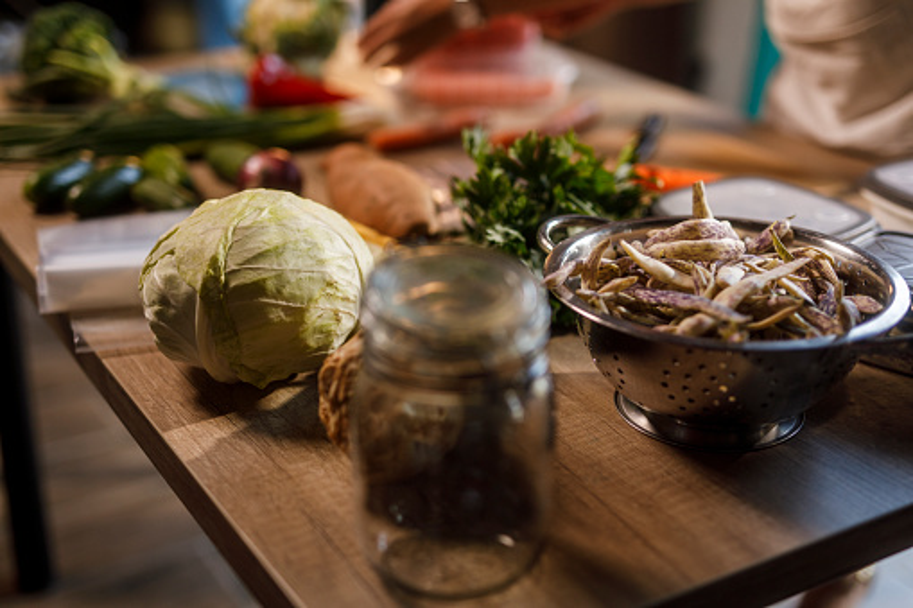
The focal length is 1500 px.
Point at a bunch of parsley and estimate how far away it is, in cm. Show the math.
Pixel: (542, 194)
Edges: (454, 199), (644, 185)
Apparent size = √((644 − 454)² + (199 − 185)²) = 191 px
Actual size ≈ 15.3 cm
Distance = focal length × actual size / apparent size = 1500 × 15.3 / 191 = 120.2 cm
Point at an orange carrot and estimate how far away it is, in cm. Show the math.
Pixel: (426, 130)
Edges: (370, 144), (486, 115)
Apparent size = √((486 − 370)² + (144 − 115)²) = 120 px
Actual size ≈ 13.0 cm
Distance = focal length × actual size / apparent size = 1500 × 13.0 / 120 = 162.5 cm
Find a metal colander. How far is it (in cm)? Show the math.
Pixel: (714, 366)
Edges: (582, 334), (908, 348)
Apparent size = √((908 − 582)² + (348 − 334)²) = 326 px
Actual size ≈ 20.8 cm
Distance = focal length × actual size / apparent size = 1500 × 20.8 / 326 = 95.7 cm
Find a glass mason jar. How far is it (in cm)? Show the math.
Pixel: (454, 420)
Edges: (451, 596), (454, 244)
Apparent size = √((454 − 451)² + (596 − 244)²) = 352 px
Actual size ≈ 20.3 cm
Distance = focal length × actual size / apparent size = 1500 × 20.3 / 352 = 86.5 cm
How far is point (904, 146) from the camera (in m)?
1.53
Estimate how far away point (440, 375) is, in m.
0.84
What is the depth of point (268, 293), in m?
1.02
